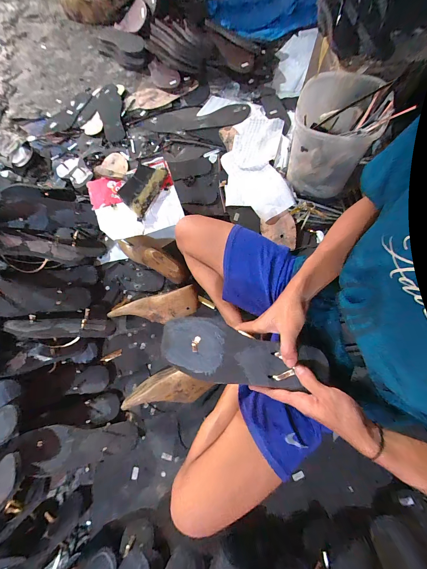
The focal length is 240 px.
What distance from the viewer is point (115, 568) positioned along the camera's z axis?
45.9 cm

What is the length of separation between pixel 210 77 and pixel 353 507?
1.34 metres

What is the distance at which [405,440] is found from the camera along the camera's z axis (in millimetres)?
308

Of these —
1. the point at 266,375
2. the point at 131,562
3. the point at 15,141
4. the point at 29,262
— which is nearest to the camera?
the point at 266,375

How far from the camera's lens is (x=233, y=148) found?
2.631 feet

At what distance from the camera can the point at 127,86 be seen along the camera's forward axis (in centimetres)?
95.8

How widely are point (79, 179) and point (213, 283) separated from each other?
20.21 inches

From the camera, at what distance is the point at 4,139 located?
800 mm

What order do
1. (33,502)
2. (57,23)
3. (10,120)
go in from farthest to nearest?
1. (57,23)
2. (10,120)
3. (33,502)

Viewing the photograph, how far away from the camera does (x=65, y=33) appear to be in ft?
3.56

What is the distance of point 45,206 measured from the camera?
645 mm

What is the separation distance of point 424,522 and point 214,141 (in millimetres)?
1126

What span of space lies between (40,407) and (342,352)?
0.66 meters

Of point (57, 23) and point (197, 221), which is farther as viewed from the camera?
point (57, 23)

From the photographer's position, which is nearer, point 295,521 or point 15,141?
point 295,521

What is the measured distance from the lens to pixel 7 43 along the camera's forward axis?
3.586ft

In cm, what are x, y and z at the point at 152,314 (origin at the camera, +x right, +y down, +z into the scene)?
(-15.6, 7.8, 62.3)

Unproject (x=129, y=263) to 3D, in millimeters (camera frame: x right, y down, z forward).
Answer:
(-245, -61, 710)

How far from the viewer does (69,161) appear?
2.706 feet

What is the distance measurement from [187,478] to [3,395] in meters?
0.43

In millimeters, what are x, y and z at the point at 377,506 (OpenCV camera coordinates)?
(337, 456, 498)

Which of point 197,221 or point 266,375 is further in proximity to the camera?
point 197,221

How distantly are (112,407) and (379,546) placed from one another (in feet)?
1.98
